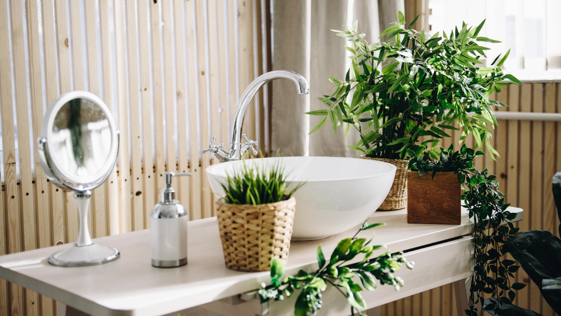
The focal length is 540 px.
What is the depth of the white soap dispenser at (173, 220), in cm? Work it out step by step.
Endpoints: (172, 172), (167, 268)
Real size ≈ 17.3 cm
Size in pixels = sqrt((172 - 167)^2 + (268 - 172)^2) = 96 px
Depth = focal length * real size / size in pixels = 540 * 17.3 / 96 = 97.3 cm
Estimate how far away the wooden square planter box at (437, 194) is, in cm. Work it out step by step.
Endpoints: (407, 197), (460, 197)
Real size ≈ 13.1 cm
Size in pixels = 460 - 407 = 53 px
Depth = focal length * real size / size in pixels = 540 * 13.1 / 53 = 133.5 cm
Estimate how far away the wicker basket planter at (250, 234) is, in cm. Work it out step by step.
Endpoints: (218, 227), (293, 227)
Real size ≈ 13.0 cm
Size in pixels = 293 - 218 = 75 px
Depth = focal length * real size / size in pixels = 540 * 13.0 / 75 = 93.6 cm
